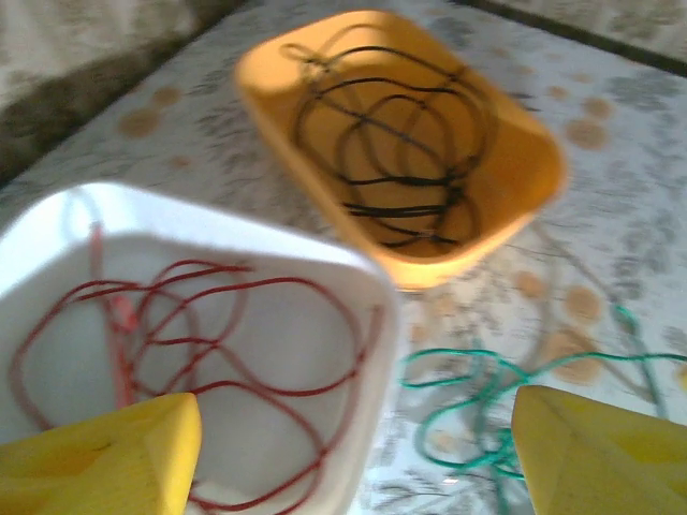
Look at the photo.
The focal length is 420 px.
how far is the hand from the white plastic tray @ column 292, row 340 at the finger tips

It's 19.0 centimetres.

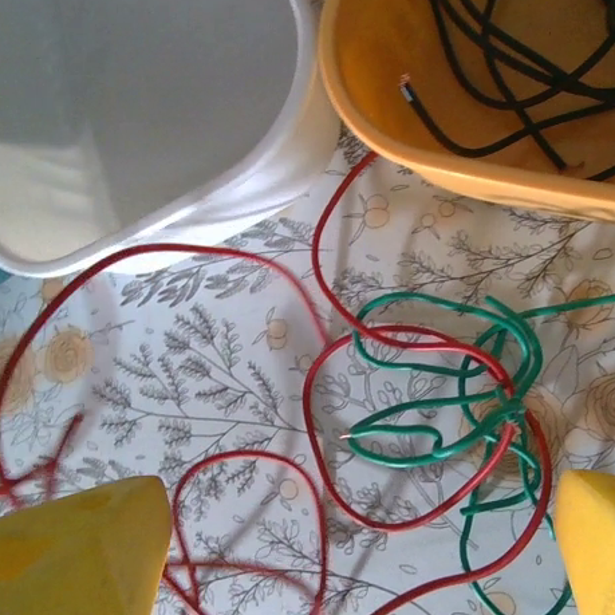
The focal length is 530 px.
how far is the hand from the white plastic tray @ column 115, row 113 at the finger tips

It's 26.0 centimetres.

